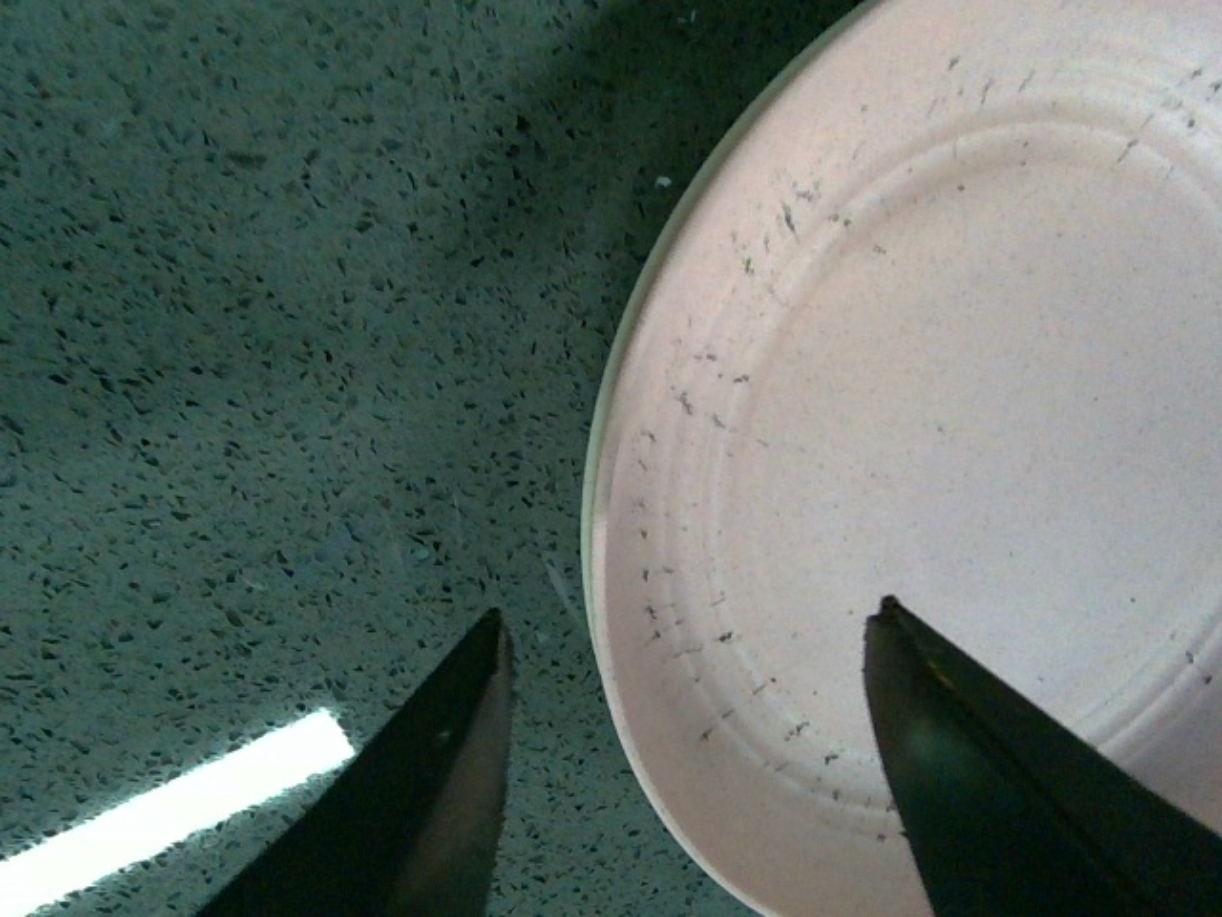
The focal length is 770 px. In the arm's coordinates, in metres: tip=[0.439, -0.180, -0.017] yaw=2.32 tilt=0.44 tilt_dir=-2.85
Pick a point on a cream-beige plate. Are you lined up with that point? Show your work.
Cream-beige plate: pixel (913, 371)
Going straight down, the gripper lands at: (610, 556)
Gap right in the image ~ 0.074 m
Gap up in the image ~ 0.035 m
Image right, in the arm's axes = (cos(yaw), sin(yaw)) = (cos(2.32), sin(2.32)) = (-0.681, 0.732)
Image up, in the arm's axes = (-sin(yaw), cos(yaw)) = (-0.732, -0.681)
Move = gap right * image right + gap up * image up = 0.074 * (-0.681, 0.732) + 0.035 * (-0.732, -0.681) = (-0.076, 0.030) m
New position = tip + move = (0.439, -0.180) + (-0.076, 0.030) = (0.363, -0.150) m
Distance to move = sqrt((-0.076)**2 + 0.030**2) = 0.082 m
Lined up (within 0.02 m)? 0.082 >= 0.02, so no
